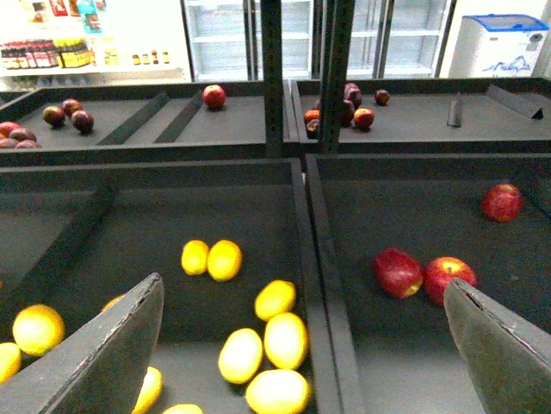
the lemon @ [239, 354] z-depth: 485 millimeters
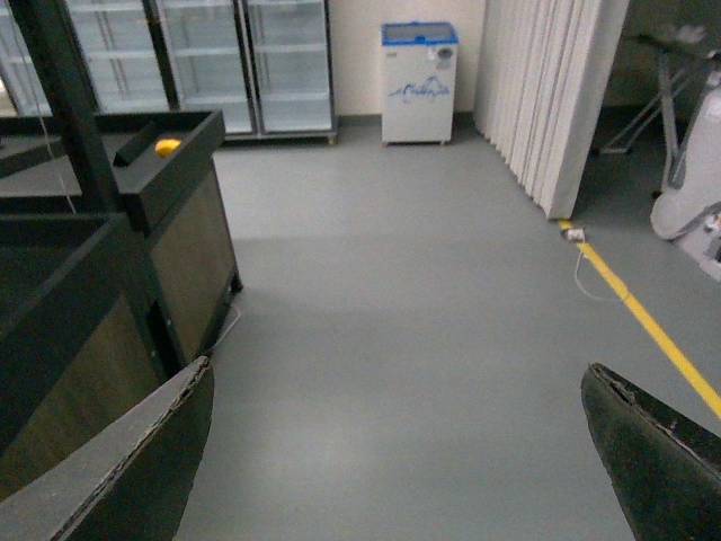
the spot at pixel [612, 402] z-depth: 89 millimeters
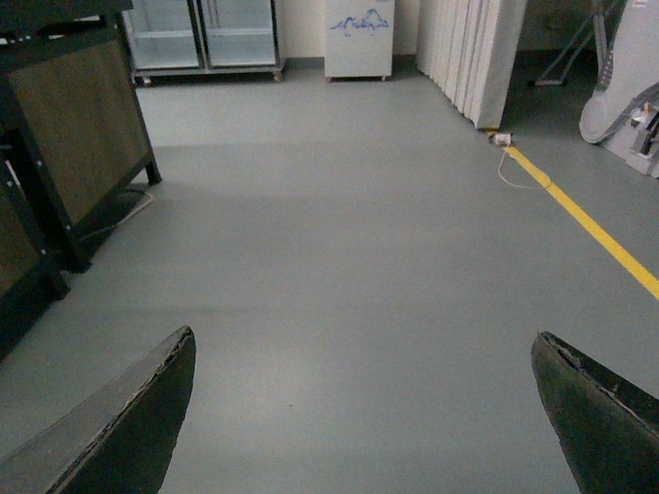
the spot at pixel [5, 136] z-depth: 1038 millimeters
